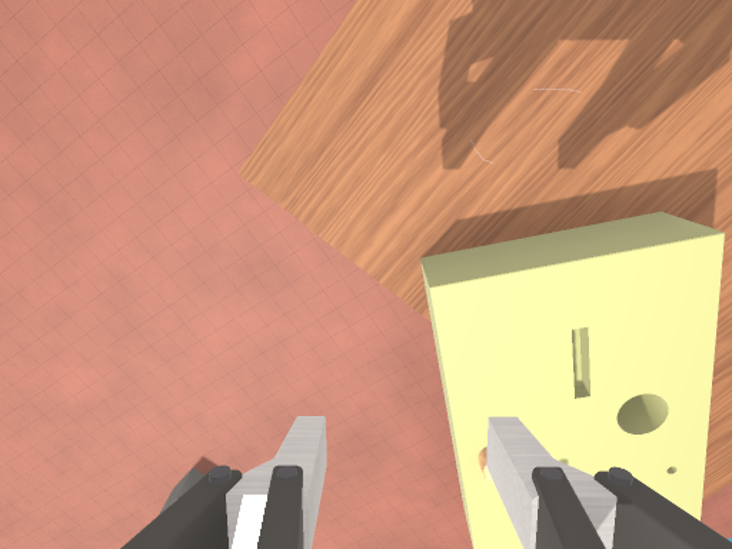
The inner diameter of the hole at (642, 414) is 2.7 centimeters.
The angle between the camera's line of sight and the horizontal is 70°.
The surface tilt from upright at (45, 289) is 90°.
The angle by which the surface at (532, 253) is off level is 90°.
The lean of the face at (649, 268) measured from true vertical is 90°.
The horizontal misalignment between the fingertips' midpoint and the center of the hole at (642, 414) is 15.0 centimeters.
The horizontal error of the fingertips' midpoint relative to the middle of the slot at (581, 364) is 10.3 centimeters.
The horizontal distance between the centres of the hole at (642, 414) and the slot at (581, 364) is 5.0 centimeters.
